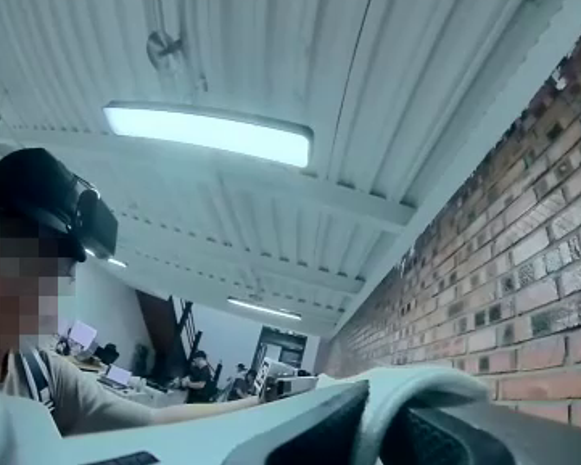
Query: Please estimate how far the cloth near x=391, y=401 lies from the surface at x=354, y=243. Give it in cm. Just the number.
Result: 223.9
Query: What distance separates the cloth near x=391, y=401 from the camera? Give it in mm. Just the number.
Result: 76
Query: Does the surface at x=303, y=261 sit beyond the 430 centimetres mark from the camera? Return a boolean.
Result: False
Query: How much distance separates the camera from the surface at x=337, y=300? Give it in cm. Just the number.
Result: 368.6
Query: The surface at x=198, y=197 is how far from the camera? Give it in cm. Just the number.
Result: 247.0
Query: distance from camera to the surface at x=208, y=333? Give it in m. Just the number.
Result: 7.079
